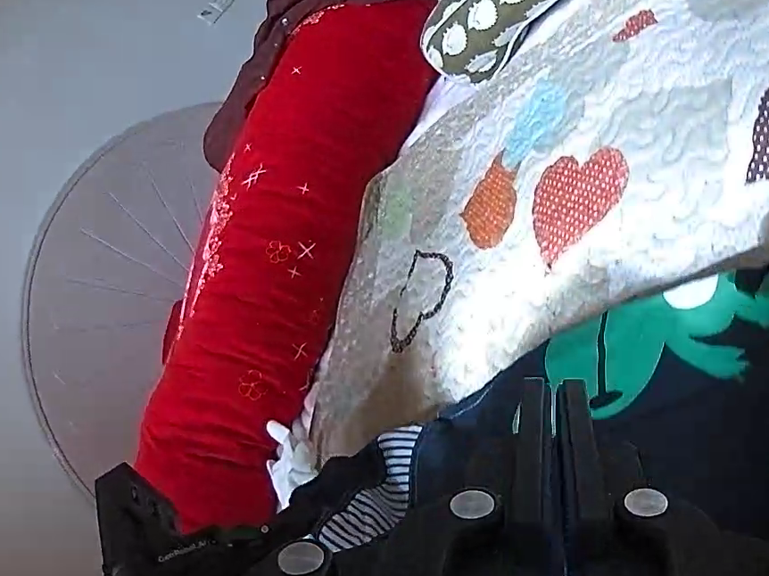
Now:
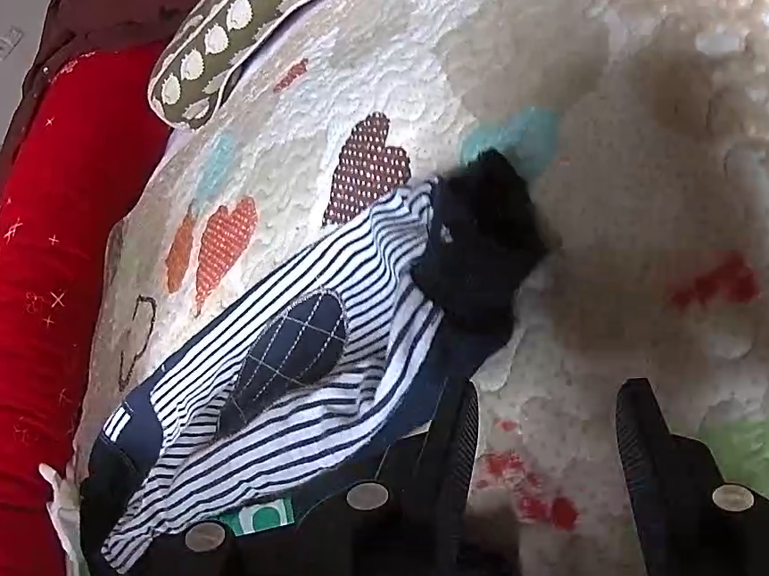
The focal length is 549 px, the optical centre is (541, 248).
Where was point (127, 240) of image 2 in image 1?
[389, 193]
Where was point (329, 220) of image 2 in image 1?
[760, 176]
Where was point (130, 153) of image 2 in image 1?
[387, 106]
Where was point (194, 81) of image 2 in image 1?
[484, 31]
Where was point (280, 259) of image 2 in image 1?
[687, 217]
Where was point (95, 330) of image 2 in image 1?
[344, 285]
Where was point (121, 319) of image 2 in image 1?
[388, 275]
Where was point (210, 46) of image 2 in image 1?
out of view
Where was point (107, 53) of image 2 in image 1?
[358, 5]
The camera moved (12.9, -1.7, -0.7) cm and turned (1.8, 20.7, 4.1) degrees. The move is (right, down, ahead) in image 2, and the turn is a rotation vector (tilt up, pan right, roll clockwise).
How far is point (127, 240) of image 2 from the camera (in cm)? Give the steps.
In image 1: (389, 193)
Lens distortion: too large to triangulate
Depth by eye ≈ 59.2 cm
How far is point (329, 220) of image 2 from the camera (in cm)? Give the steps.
In image 1: (760, 176)
Lens distortion: too large to triangulate
Depth by eye ≈ 29.1 cm
